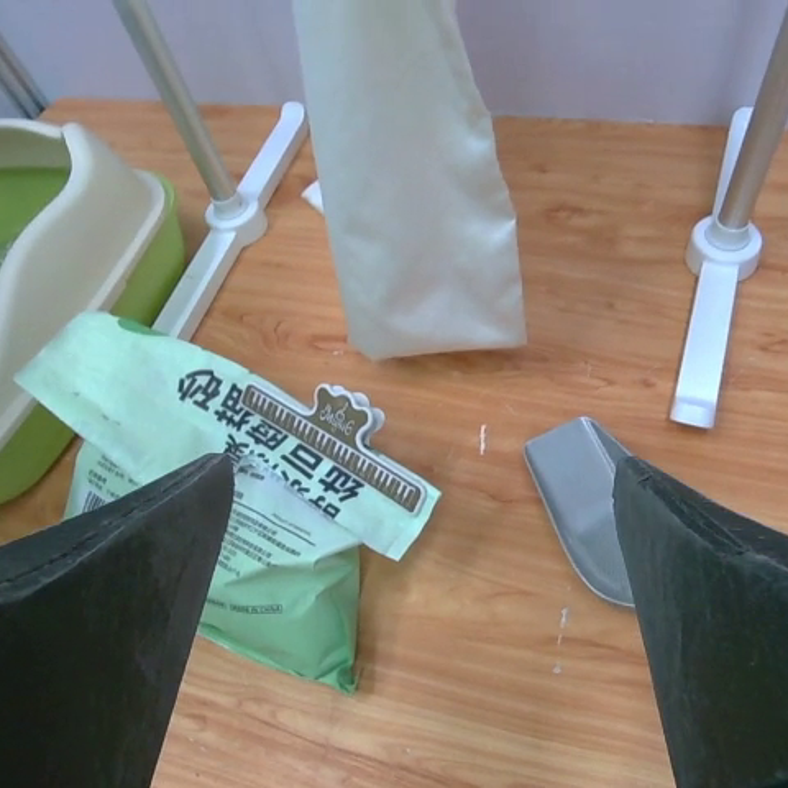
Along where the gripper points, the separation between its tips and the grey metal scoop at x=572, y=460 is 16.9 centimetres.
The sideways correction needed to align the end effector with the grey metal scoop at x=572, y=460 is 9.2 centimetres right.
